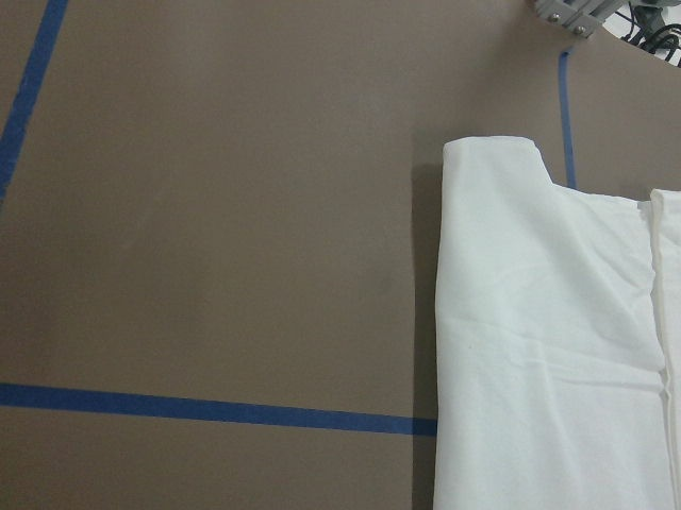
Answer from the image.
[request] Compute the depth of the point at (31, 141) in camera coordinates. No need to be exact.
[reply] about 26 cm
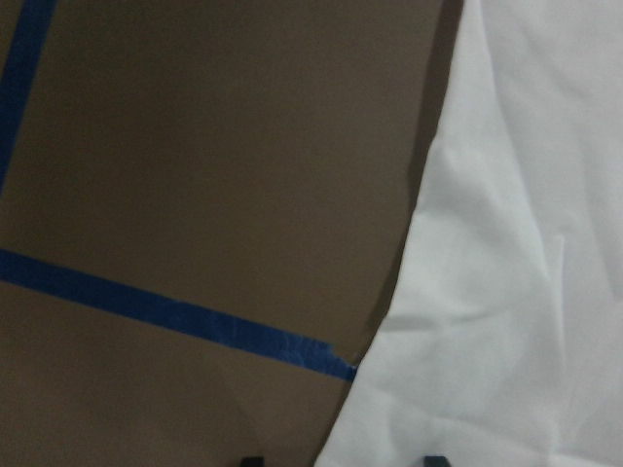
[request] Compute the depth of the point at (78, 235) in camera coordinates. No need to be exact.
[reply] about 15 cm
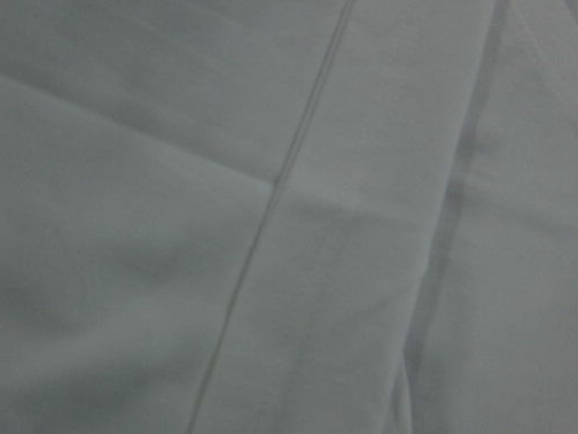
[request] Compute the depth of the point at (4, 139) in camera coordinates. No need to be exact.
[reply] about 14 cm
